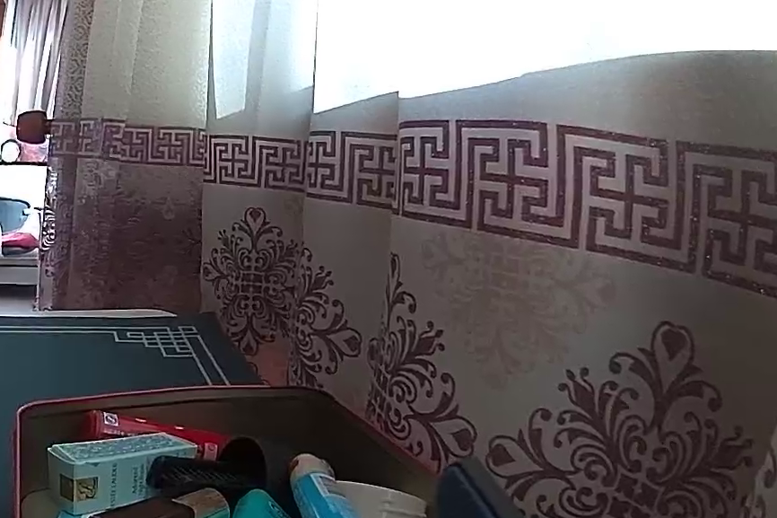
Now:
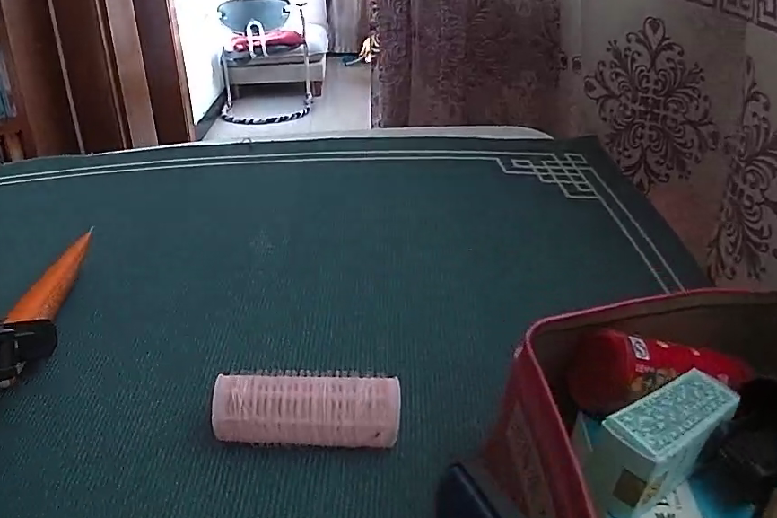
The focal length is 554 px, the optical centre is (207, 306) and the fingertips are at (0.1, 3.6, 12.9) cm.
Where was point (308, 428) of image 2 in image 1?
out of view
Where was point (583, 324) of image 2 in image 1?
[79, 409]
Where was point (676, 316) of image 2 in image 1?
[178, 407]
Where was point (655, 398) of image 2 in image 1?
[104, 442]
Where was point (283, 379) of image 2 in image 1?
out of view
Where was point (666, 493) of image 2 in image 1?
[110, 497]
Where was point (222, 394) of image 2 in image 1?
out of view
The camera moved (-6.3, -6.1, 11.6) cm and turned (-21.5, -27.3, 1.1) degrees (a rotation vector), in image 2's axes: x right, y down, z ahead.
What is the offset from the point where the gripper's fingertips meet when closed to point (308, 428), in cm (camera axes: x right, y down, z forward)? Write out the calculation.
In image 1: out of view, so can't triangulate
Depth: about 19.8 cm
Right of the camera: about 3.7 cm
Down from the camera: about 4.5 cm
Offset = (right, down, depth) - fingertips = (3.7, 4.5, 19.8) - (0.1, 3.6, 12.9) = (3.6, 0.9, 6.9) cm
Between the fingers? no
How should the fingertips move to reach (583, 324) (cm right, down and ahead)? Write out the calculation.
In image 1: (79, 409)
Lens distortion: too large to triangulate
Depth: about 16.0 cm
Right of the camera: about 13.0 cm
Down from the camera: about 0.6 cm
Offset = (right, down, depth) - fingertips = (13.0, 0.6, 16.0) - (0.1, 3.6, 12.9) = (12.9, -3.0, 3.1) cm
Between the fingers? no
